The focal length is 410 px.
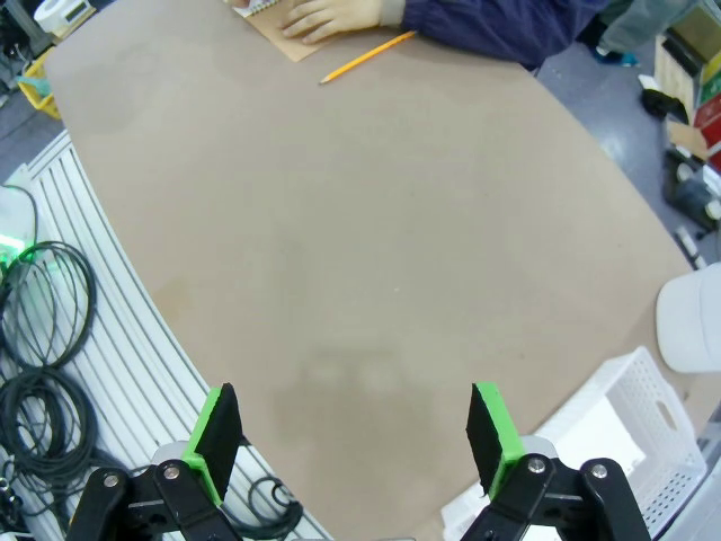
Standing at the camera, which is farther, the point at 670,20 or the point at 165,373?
the point at 670,20

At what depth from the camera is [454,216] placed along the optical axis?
46.5 cm

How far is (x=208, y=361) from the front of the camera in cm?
42.7

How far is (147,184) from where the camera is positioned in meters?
0.468

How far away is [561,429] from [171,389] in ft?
1.683

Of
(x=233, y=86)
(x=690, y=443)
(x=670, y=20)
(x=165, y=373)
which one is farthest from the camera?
(x=670, y=20)

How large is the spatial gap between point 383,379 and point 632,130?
70.90 inches

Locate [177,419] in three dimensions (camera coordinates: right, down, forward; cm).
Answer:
(-27.0, 20.3, 53.7)

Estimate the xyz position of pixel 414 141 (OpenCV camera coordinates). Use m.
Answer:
(0.064, -0.172, 0.484)

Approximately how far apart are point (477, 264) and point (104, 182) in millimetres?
493

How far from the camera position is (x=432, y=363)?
0.431 metres

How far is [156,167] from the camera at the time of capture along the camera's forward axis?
473mm

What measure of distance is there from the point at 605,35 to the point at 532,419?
1.823 m

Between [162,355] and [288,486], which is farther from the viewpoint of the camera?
[162,355]

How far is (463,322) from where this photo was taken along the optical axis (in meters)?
0.441

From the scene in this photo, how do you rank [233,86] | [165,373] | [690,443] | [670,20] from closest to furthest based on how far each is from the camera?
[690,443]
[233,86]
[165,373]
[670,20]

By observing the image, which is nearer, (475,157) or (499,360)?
(499,360)

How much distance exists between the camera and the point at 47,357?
55.1 centimetres

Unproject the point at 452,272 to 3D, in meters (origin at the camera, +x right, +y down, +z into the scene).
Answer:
(0.101, -0.010, 0.452)

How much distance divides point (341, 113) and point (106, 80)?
0.392 m

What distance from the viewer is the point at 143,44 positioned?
0.518m

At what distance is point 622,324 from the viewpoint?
44.4 centimetres

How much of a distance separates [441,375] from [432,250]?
139 millimetres
